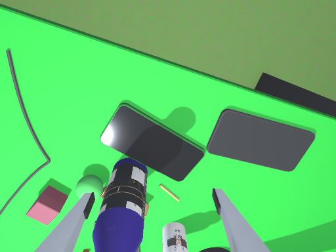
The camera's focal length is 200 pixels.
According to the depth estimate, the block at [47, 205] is 11.9 inches from the camera.
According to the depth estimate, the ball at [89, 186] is 11.6 inches from the camera.
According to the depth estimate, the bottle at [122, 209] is 8.8 inches from the camera.
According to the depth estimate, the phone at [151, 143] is 11.6 inches from the camera.
